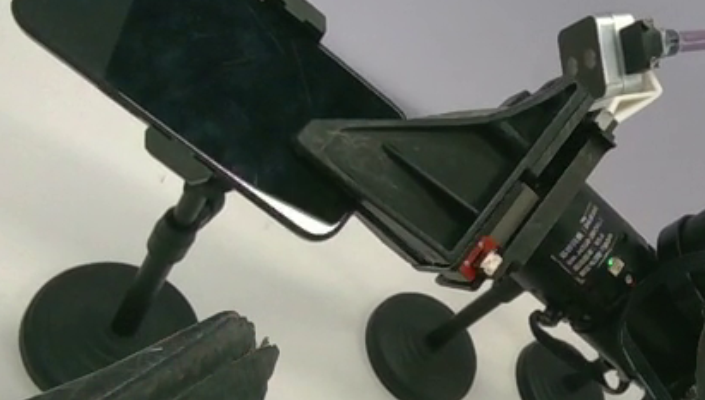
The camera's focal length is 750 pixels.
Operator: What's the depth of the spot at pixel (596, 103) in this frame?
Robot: Roughly 335 mm.
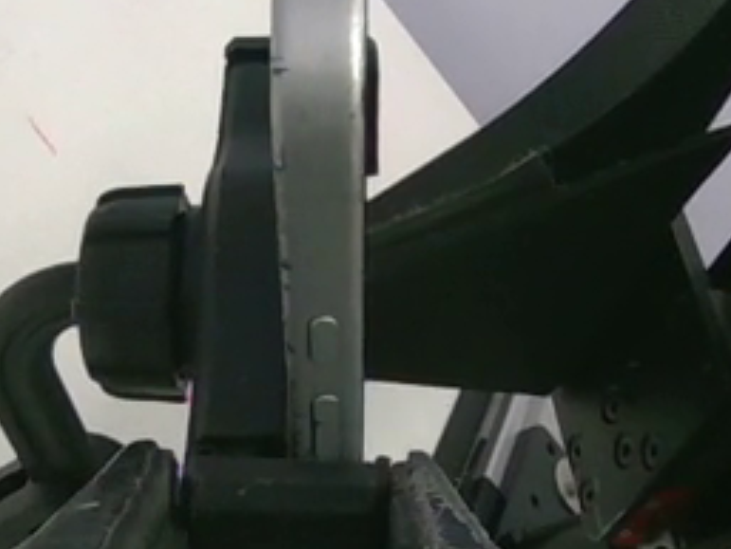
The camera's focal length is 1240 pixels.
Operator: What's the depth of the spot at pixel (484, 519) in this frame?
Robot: Roughly 529 mm.
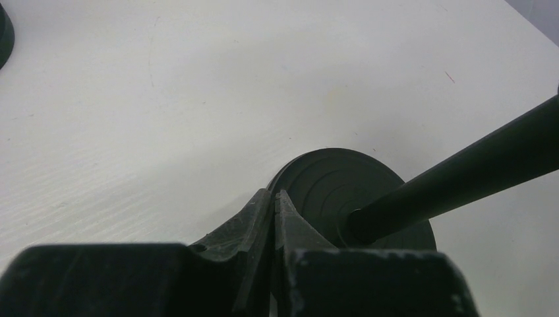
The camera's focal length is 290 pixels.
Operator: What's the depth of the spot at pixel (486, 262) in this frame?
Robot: Roughly 201 mm.
